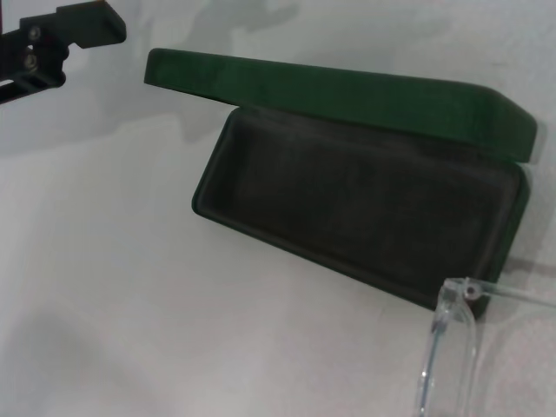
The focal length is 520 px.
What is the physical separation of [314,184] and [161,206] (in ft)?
0.380

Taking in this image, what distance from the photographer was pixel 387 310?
22.6cm

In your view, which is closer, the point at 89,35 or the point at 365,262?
the point at 365,262

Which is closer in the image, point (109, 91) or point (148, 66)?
point (148, 66)

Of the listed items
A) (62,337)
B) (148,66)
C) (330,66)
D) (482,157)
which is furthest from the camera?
(62,337)

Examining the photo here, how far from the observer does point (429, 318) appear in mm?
215

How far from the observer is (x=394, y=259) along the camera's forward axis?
0.221m

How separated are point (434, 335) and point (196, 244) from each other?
144mm

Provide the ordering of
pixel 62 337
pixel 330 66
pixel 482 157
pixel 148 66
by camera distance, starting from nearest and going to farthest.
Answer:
pixel 482 157, pixel 148 66, pixel 330 66, pixel 62 337

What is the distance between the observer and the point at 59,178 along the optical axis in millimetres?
395

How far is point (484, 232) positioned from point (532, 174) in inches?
1.22

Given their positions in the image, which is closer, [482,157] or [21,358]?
[482,157]

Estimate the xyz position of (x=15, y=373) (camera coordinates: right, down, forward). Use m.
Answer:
(-0.182, 0.110, 0.359)

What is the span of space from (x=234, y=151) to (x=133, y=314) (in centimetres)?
11.5

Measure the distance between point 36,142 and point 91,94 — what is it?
68mm

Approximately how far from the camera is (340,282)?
0.789ft

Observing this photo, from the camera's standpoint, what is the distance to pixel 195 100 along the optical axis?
335 mm

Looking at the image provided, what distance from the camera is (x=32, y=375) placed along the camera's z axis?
34.8cm

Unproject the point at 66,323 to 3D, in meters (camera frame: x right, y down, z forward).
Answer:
(-0.141, 0.073, 0.344)

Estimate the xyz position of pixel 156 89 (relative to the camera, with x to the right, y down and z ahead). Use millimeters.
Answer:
(-87, -82, 361)

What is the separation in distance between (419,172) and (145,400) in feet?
0.624

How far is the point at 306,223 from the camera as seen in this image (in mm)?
250

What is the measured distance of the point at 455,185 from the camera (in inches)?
8.40
